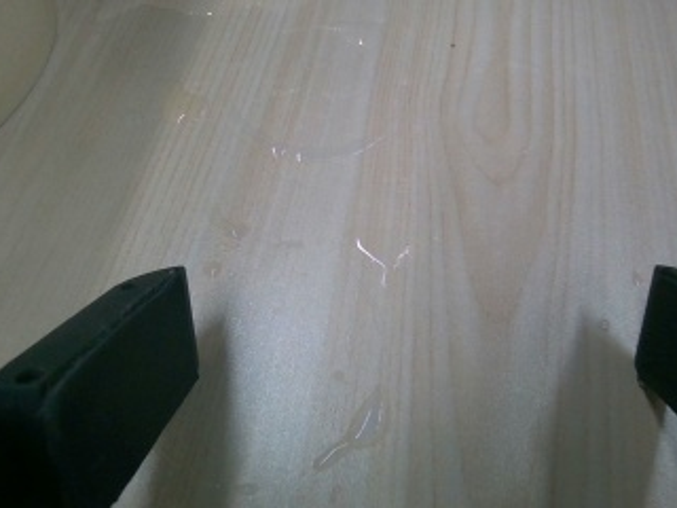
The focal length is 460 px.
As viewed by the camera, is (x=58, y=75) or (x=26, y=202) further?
(x=58, y=75)

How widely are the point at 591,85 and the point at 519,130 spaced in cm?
2.9

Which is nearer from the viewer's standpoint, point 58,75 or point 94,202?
point 94,202

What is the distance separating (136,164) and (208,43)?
0.157ft

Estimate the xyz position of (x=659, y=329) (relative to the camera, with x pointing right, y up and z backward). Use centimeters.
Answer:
(5.6, -1.3, -7.6)

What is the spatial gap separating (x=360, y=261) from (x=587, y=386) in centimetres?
5.5

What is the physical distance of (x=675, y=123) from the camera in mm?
121

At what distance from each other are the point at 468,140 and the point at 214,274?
74 mm

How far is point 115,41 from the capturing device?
14.6cm

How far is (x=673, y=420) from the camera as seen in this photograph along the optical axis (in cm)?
8.7

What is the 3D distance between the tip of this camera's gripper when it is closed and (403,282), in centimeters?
0.9

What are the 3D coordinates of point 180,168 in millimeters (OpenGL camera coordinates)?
(-40, 22, -122)

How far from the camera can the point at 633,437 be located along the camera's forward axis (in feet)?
0.281

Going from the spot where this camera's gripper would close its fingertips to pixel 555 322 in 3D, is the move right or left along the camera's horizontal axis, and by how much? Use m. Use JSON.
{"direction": "right", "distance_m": 0.030}

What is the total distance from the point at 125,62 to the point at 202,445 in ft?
0.372

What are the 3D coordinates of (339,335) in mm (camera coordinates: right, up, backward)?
(0, -17, -99)

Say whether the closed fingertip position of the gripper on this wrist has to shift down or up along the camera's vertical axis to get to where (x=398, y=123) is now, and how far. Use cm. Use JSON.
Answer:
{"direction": "up", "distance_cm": 4.3}

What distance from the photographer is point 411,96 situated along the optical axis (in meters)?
0.130

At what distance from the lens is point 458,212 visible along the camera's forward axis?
0.365 ft

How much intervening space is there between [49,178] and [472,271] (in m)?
0.109

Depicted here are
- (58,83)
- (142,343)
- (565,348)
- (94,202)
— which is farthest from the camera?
(58,83)

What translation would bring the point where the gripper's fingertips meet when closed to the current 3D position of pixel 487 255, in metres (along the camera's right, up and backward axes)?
(0.017, 0.007, 0.007)

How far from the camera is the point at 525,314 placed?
0.323ft

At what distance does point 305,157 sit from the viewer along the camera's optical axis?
121 mm

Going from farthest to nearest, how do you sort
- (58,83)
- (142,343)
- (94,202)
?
(58,83), (94,202), (142,343)

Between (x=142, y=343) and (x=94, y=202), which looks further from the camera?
(x=94, y=202)

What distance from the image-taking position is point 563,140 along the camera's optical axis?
120 millimetres
